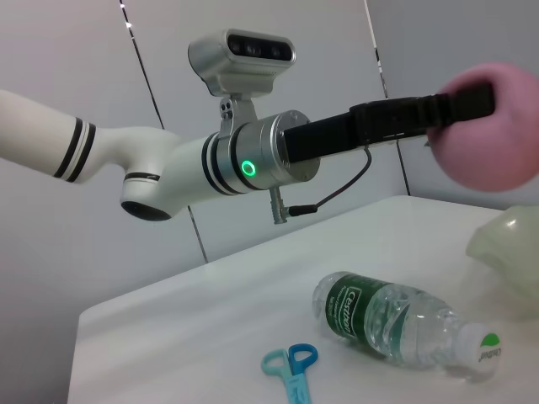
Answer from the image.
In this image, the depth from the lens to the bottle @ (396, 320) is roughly 403 mm.
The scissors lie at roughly 450 mm from the camera.
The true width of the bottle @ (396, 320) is 61 mm.
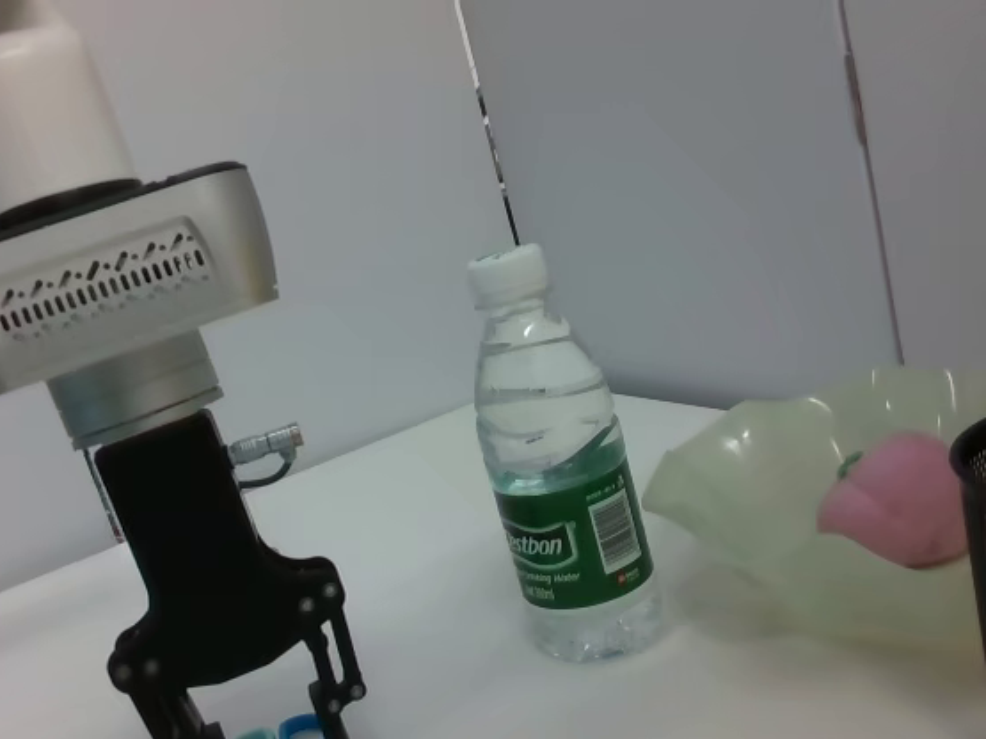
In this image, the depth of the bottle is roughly 437 mm.
